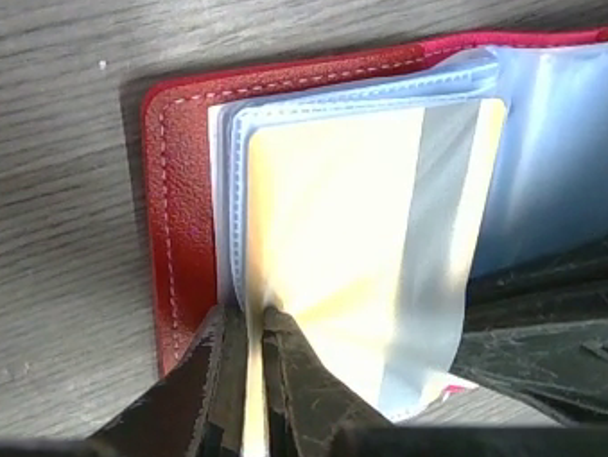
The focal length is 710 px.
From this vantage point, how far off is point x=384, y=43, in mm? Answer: 141 millimeters.
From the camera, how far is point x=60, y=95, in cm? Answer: 11.4 centimeters.
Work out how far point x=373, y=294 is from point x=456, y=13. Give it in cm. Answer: 6.1 centimeters.
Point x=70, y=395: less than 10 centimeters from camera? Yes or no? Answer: No.
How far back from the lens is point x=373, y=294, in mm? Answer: 154 millimeters.
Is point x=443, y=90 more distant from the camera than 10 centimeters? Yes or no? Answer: Yes.
